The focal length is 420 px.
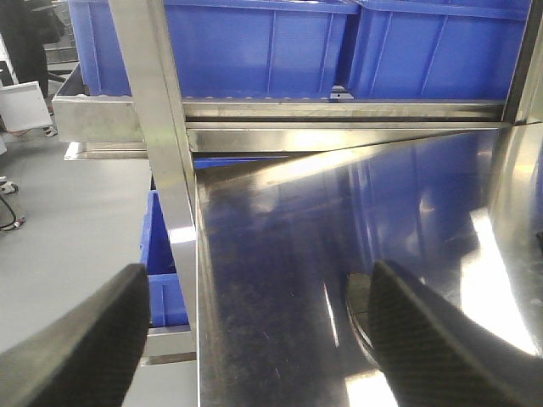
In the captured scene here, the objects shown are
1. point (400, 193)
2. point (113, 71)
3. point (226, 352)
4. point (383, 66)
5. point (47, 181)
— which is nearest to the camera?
point (226, 352)

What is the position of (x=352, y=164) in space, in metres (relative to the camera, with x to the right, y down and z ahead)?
(0.139, -0.033, 0.649)

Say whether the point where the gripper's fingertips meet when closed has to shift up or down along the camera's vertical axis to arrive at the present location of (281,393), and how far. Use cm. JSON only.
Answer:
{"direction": "down", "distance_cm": 13.8}

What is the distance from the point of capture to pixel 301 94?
2.561ft

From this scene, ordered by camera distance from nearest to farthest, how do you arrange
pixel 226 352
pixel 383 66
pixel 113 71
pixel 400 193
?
pixel 226 352, pixel 400 193, pixel 113 71, pixel 383 66

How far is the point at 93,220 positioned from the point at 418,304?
209.7cm

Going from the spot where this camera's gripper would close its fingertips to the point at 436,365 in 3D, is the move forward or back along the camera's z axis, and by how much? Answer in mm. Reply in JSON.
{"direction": "back", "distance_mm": 36}

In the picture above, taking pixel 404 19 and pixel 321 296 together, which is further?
pixel 404 19

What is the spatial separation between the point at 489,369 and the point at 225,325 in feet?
1.165

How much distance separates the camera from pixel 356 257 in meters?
0.467

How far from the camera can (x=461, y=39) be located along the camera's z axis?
2.377ft

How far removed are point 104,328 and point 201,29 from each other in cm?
66.2

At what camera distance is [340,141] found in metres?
0.691

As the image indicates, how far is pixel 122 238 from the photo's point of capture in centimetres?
187.9

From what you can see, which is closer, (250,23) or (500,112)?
(250,23)

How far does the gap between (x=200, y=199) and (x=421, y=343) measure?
1.698 ft

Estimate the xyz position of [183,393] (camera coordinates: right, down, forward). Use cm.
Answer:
(-22.7, 60.2, 122.1)

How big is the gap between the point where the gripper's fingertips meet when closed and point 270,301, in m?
0.314

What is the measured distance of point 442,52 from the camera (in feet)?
2.413

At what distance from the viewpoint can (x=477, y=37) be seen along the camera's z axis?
726 mm

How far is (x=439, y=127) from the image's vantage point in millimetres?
720

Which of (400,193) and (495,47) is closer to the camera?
(400,193)

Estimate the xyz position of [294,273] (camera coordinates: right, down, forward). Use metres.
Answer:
(0.035, 0.096, 0.453)

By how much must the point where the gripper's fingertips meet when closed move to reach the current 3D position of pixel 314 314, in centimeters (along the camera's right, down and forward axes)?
(5.0, 9.4, 28.4)

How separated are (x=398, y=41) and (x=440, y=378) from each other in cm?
71.9

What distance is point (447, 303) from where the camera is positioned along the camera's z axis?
94 mm

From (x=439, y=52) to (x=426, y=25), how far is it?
6.0 cm
